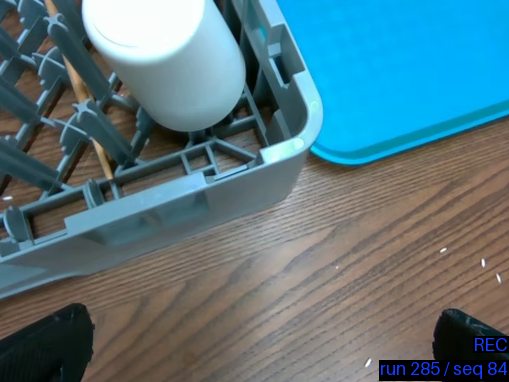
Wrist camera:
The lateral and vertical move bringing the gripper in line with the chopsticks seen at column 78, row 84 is 12.7cm left and 3.5cm up.
